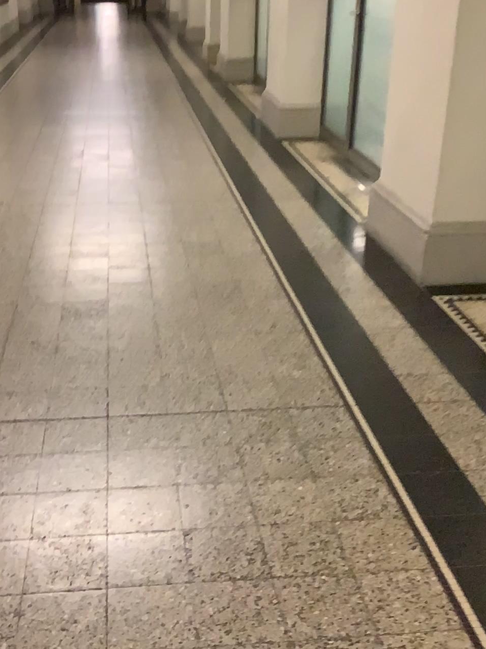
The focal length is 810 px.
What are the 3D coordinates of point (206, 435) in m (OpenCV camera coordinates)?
(-0.12, 0.35, 2.59)

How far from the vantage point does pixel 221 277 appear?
12.7 ft

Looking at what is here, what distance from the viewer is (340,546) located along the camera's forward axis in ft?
6.98

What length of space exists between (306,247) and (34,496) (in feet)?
7.83

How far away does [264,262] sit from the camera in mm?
4057

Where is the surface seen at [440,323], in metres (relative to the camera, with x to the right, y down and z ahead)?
(0.82, 0.00, 3.46)

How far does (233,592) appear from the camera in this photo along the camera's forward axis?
6.40ft

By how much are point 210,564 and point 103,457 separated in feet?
1.88

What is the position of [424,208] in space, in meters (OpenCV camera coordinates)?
(0.83, -0.53, 3.78)

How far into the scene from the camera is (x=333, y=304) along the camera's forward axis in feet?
11.9

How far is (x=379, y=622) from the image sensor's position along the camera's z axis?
6.17ft

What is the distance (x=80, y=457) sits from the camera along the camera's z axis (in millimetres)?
2450

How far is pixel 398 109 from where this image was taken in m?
4.20

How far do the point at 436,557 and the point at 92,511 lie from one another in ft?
2.99

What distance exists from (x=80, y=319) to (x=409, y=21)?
220 cm

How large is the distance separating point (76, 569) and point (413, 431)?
119 centimetres

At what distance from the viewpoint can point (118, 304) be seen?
354 cm
